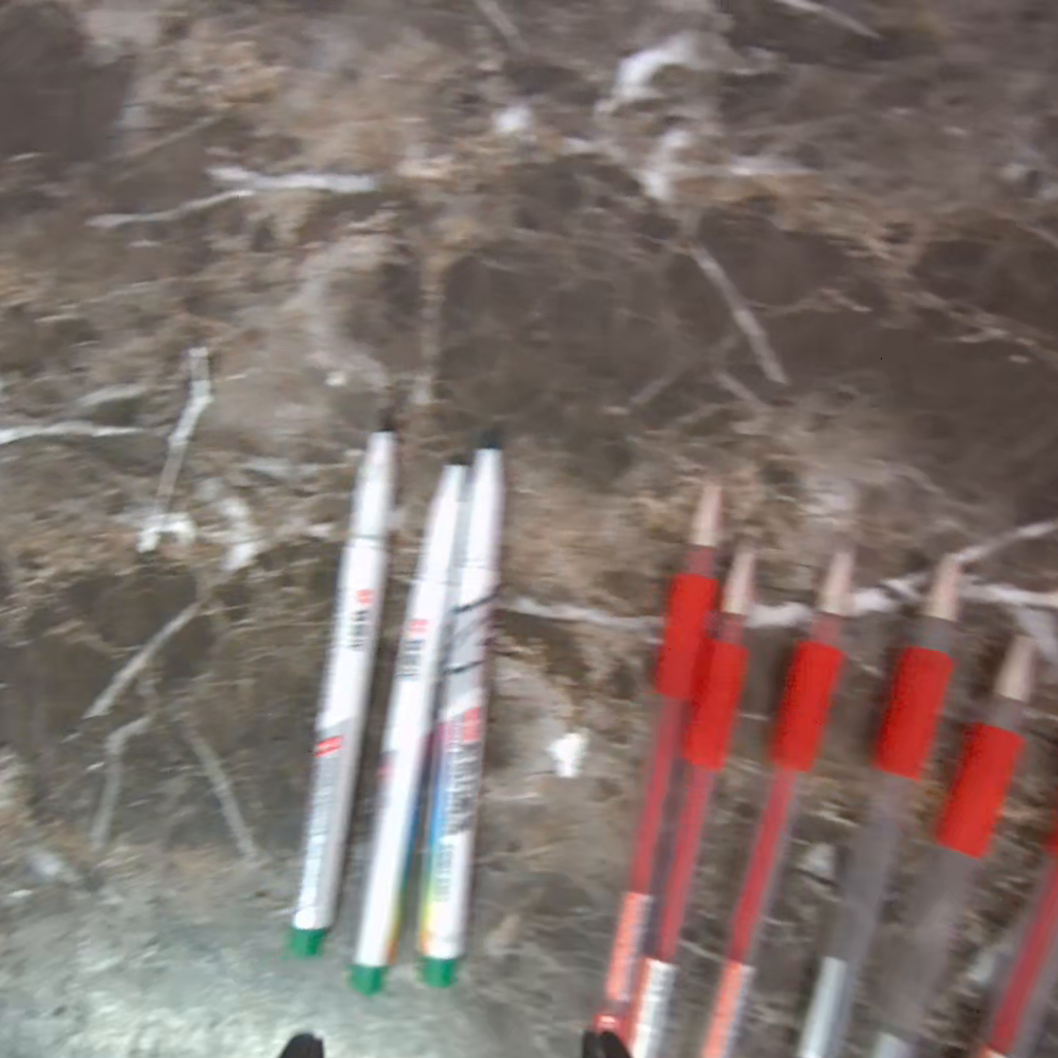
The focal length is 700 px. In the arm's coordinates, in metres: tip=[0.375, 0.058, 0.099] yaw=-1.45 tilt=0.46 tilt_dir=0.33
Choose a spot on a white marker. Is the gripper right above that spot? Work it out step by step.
White marker: at (464, 688)
Going straight down, the gripper lands at: (472, 825)
Gap right in the picture ≈ -0.002 m
Gap up in the picture ≈ 0.032 m
Picture right, in the arm's axes = (cos(yaw), sin(yaw)) = (cos(-1.45), sin(-1.45)) = (0.121, -0.993)
Picture up, in the arm's axes = (-sin(yaw), cos(yaw)) = (0.993, 0.121)
Move = gap right × picture right + gap up × picture up = -0.002 × (0.121, -0.993) + 0.032 × (0.993, 0.121) = (0.032, 0.006) m
Goal = tip + move = (0.375, 0.058) + (0.032, 0.006) = (0.407, 0.064) m
Length of the move = √(0.032² + 0.006²) = 0.033 m
Lined up (within 0.02 m)? 0.033 ≥ 0.02, so no
